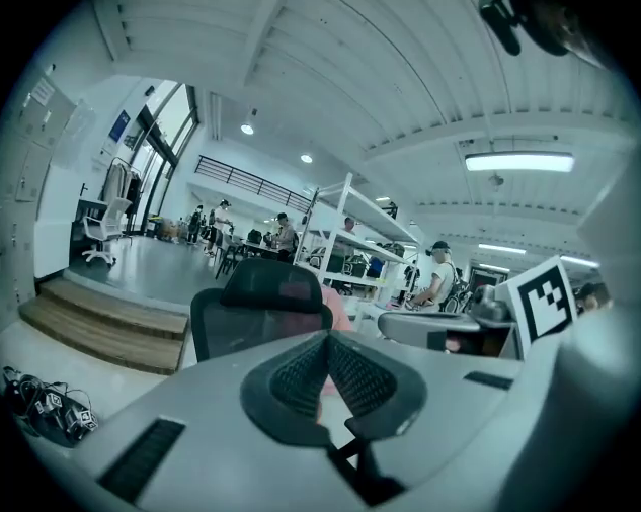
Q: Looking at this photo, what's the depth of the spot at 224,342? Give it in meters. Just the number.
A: 0.43
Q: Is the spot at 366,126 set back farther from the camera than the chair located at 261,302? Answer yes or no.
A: yes
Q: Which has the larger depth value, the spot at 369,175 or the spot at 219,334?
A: spot at 369,175
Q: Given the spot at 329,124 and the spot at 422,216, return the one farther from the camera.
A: spot at 422,216
